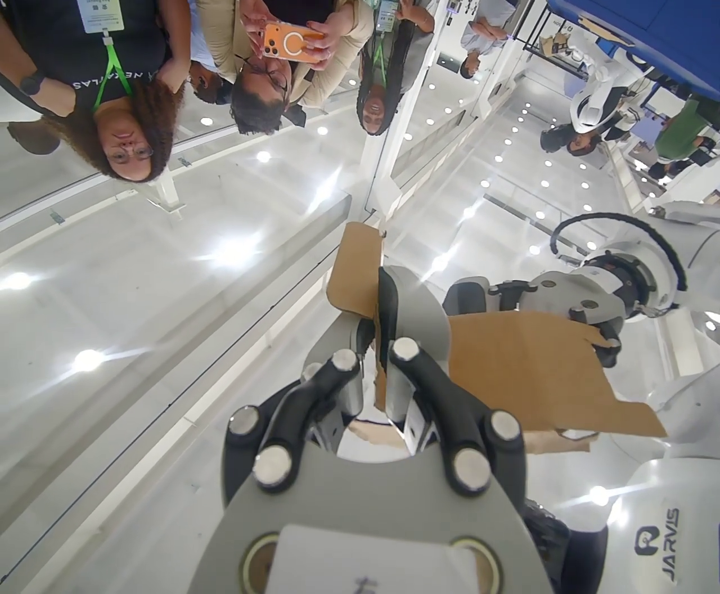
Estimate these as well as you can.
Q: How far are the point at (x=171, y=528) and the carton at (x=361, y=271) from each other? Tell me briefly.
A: I get 448 cm.
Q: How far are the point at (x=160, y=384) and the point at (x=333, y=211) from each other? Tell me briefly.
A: I get 378 cm.
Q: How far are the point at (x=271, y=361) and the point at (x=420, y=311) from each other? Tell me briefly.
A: I get 430 cm.
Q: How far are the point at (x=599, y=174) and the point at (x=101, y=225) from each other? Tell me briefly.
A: I get 873 cm.
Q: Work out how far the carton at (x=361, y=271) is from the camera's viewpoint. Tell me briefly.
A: The depth is 12 cm.
